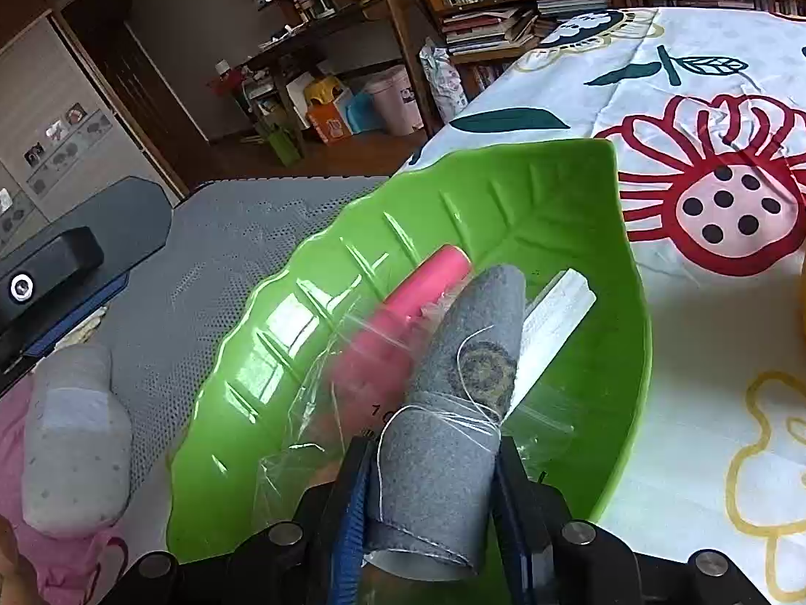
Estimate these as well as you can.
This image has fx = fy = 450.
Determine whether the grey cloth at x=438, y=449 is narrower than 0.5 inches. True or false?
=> False.
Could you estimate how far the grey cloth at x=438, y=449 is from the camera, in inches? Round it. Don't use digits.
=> Four inches.
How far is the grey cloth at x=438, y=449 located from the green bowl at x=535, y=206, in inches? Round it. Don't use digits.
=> Five inches.
